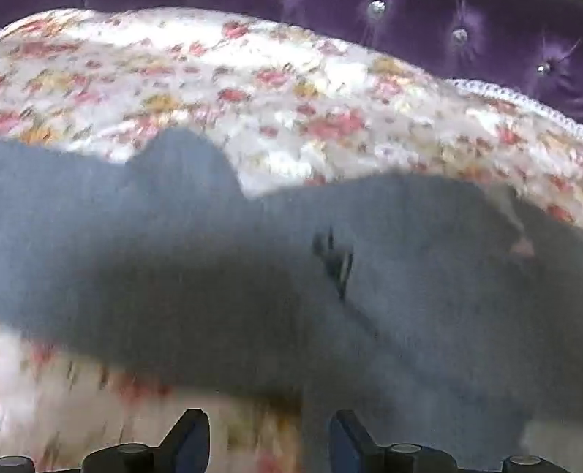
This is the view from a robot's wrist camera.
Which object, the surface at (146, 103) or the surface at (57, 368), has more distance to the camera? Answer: the surface at (146, 103)
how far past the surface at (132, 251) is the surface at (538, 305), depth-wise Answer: around 36 mm
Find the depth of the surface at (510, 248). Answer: around 286 mm
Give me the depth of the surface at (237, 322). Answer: around 202 mm
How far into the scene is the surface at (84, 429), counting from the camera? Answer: around 164 mm
